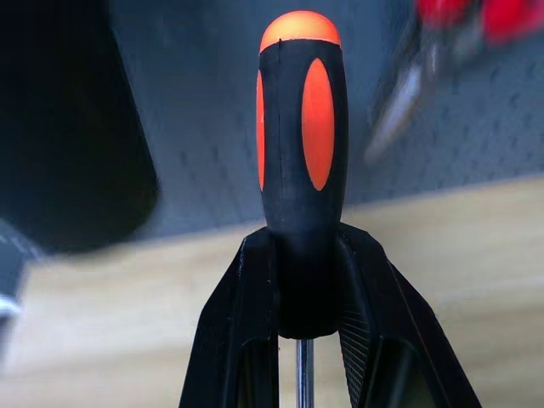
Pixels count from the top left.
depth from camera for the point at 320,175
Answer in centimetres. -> The point at 320,175 sits about 8.1 cm away.
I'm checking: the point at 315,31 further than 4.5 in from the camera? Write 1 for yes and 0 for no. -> 0
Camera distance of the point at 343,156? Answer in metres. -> Its depth is about 0.086 m.
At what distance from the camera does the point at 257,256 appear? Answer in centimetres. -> I'd estimate 7.6 cm.
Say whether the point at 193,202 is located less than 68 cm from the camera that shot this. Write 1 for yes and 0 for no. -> 1
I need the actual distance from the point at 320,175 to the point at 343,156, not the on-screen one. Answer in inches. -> approx 0.4 in
